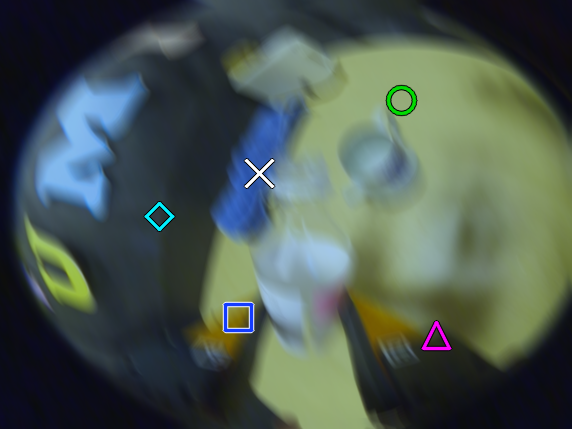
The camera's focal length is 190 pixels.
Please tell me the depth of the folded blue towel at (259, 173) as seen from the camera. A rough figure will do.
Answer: Approximately 39 cm.
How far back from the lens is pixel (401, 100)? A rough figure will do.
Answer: Approximately 20 cm.
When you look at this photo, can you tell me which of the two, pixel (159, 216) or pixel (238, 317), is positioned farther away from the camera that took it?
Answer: Pixel (159, 216).
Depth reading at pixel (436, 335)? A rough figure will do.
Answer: Approximately 5 cm.
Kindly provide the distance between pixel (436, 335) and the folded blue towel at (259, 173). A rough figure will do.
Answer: Approximately 40 cm.
